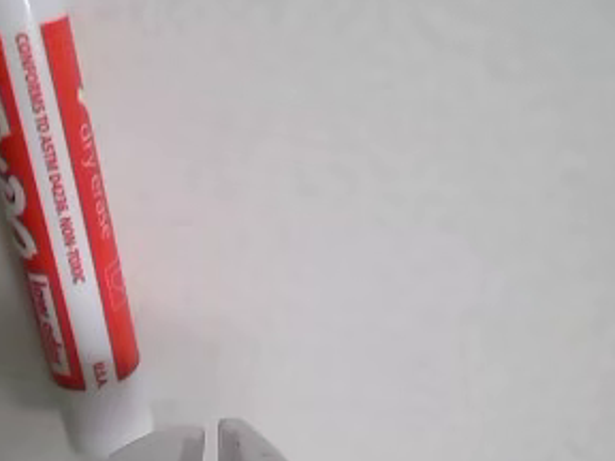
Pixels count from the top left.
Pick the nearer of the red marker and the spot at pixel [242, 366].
The red marker is the nearer one.
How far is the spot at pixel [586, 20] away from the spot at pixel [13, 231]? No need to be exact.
approx 10 cm
